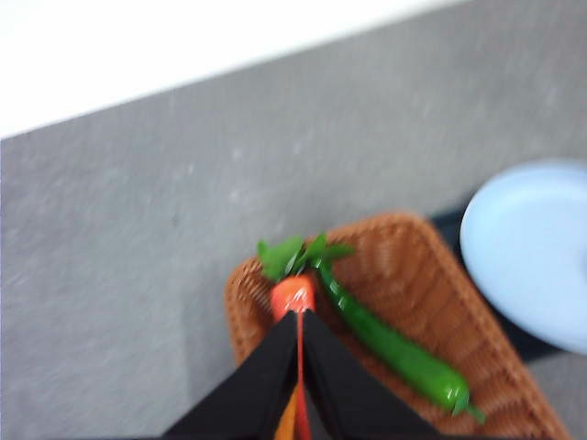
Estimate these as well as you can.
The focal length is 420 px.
Depth check: which is nearer the camera, the spot at pixel <152, 60> or the spot at pixel <16, 408>? The spot at pixel <16, 408>
Tell me if the spot at pixel <410, 240> is beyond 80 centimeters from the camera. Yes or no? No
What's the camera's distance to the spot at pixel <56, 193>? Measure in cm. 57.7 centimeters
How far would I have to move to get from the spot at pixel <152, 60> to the spot at pixel <233, 147> in a straight line? Measure in cm. 20.9 centimeters
Please tell me whether the spot at pixel <233, 147> or the spot at pixel <520, 197> is farther from the camera. The spot at pixel <233, 147>
Checking: how far is the spot at pixel <56, 193> from the spot at pixel <410, 240>? Measure in cm. 48.3 centimeters
Please tell me the depth of the spot at pixel <444, 237> as seen from the camera. Measure in cm. 44.1 centimeters
If you stretched a string from the spot at pixel <520, 197> straight to the spot at pixel <16, 408>, how long would it be? Measure in cm. 54.9 centimeters
